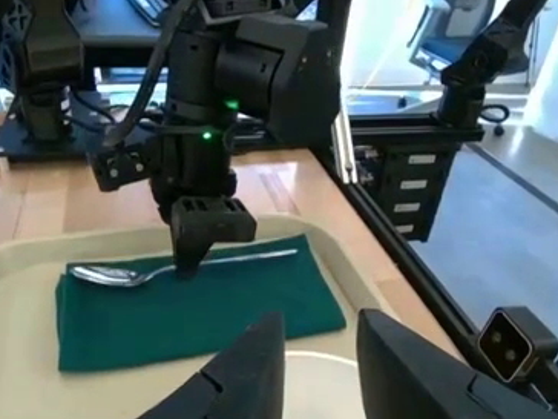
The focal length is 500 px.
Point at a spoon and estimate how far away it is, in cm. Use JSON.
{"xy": [106, 275], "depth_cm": 43.3}
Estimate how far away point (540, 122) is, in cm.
288.8
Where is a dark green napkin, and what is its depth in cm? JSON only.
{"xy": [170, 320], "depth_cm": 41.2}
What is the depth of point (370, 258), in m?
0.511
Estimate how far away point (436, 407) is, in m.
0.063
